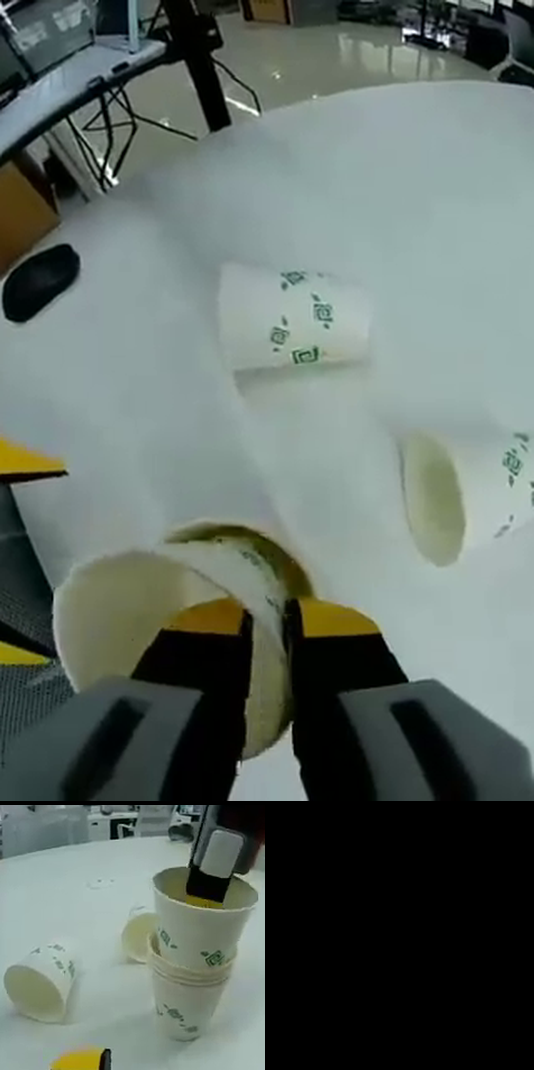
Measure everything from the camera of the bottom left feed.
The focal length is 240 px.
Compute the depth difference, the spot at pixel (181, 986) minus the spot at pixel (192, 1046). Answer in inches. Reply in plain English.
That's about -1.6 inches.
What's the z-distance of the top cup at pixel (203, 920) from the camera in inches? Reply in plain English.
The top cup at pixel (203, 920) sits about 5.1 inches away.
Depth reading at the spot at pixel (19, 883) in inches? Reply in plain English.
25.1 inches, roughly.
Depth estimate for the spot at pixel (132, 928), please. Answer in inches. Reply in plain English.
Looks like 11.9 inches.
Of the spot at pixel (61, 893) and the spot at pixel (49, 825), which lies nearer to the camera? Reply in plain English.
The spot at pixel (61, 893) is closest.
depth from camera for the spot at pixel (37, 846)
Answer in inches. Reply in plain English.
Somewhere near 38.6 inches.
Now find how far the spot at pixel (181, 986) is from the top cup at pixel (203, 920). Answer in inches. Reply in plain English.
About 2.3 inches apart.
